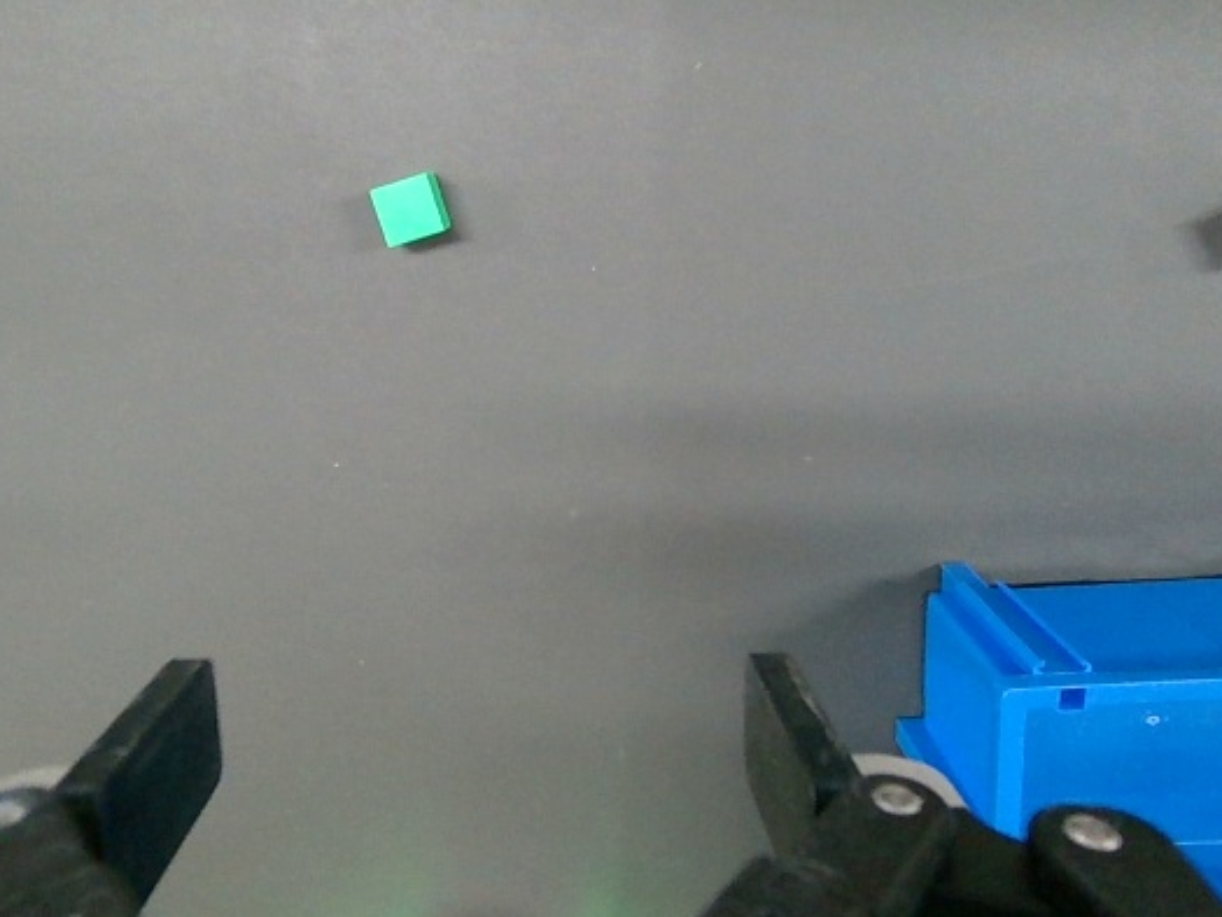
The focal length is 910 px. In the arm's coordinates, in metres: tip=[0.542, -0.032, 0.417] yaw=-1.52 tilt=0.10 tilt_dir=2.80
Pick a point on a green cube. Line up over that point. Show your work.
Green cube: at (411, 206)
Going straight down, the gripper lands at: (550, 351)
Error right in the image: about -0.078 m
Error up in the image: about 0.093 m
Image right, in the arm's axes = (cos(yaw), sin(yaw)) = (cos(-1.52), sin(-1.52)) = (0.051, -0.999)
Image up, in the arm's axes = (-sin(yaw), cos(yaw)) = (0.999, 0.051)
Move = error right * image right + error up * image up = -0.078 * (0.051, -0.999) + 0.093 * (0.999, 0.051) = (0.089, 0.083) m
Goal = tip + move = (0.542, -0.032) + (0.089, 0.083) = (0.631, 0.051) m
Length of the move = sqrt(0.089^2 + 0.083^2) = 0.122 m
Lined up before the move (within 0.02 m)? 0.122 >= 0.02, so no
